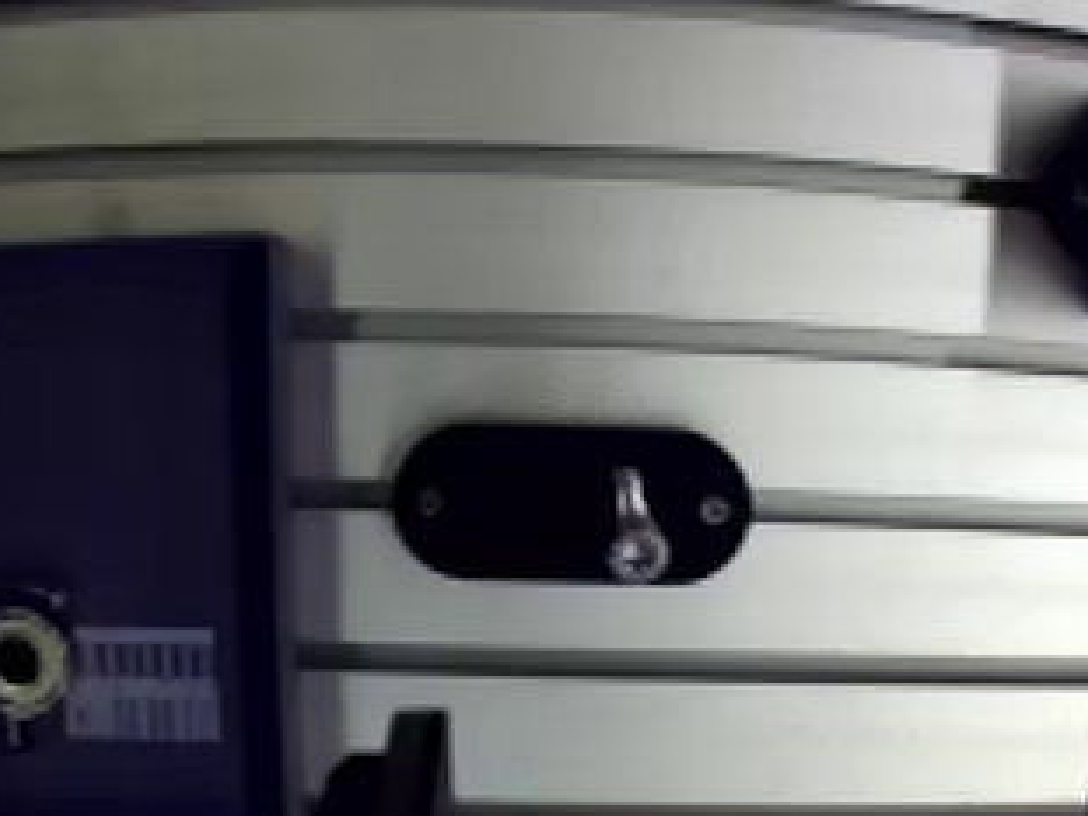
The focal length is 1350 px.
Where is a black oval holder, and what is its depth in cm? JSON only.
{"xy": [491, 502], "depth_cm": 38.7}
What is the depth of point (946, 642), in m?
0.411
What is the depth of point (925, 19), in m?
0.374
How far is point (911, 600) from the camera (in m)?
0.409
